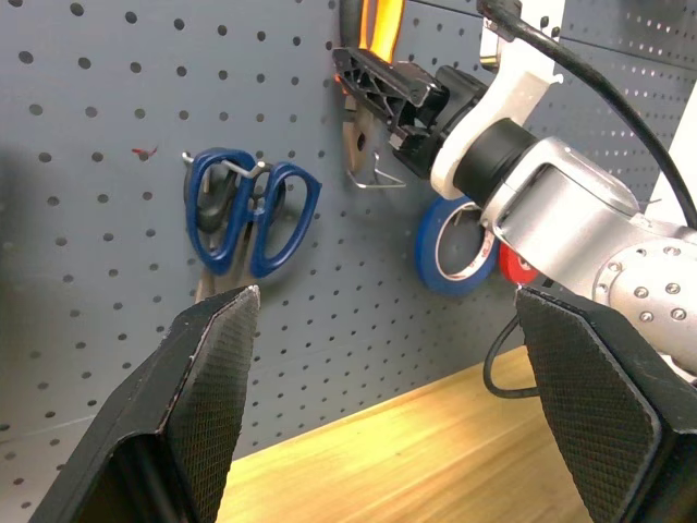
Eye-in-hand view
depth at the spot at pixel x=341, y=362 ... 445 millimetres
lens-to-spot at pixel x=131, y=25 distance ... 238 millimetres
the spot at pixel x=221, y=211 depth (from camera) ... 278 millimetres
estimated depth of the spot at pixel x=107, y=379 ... 318 millimetres
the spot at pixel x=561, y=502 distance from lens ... 391 millimetres
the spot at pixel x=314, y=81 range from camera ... 304 millimetres
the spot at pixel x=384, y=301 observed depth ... 435 millimetres
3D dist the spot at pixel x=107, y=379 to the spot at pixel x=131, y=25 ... 241 millimetres
